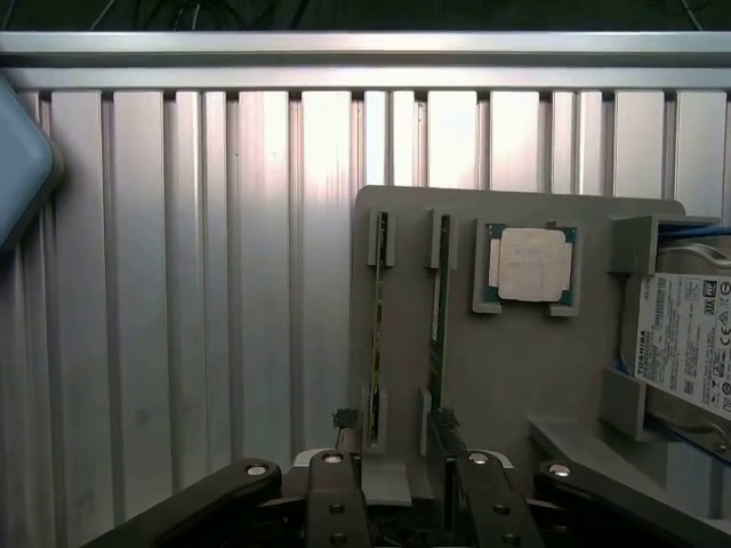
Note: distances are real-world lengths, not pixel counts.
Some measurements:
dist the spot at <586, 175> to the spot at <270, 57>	214 millimetres
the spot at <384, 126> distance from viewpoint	286 millimetres
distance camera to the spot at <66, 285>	289 millimetres
